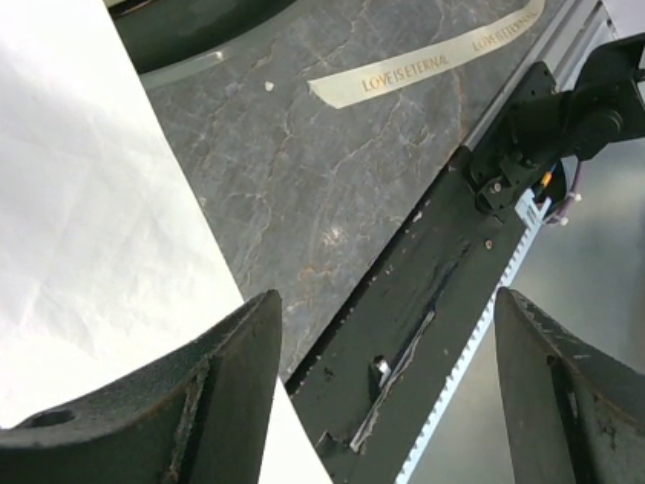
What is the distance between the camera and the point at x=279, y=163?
around 0.420 m
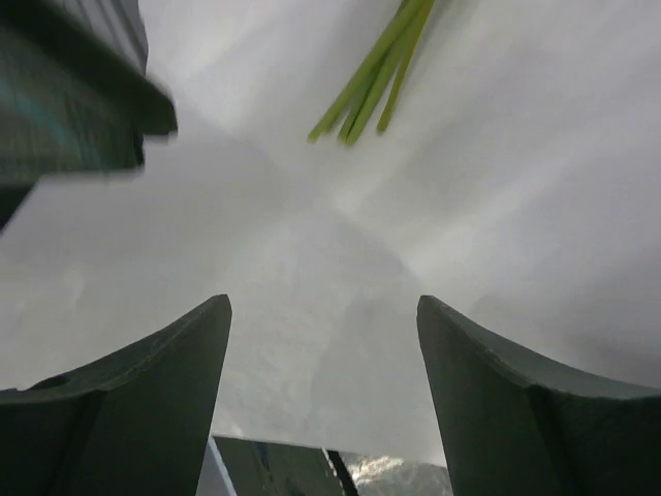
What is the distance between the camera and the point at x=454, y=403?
around 0.107 m
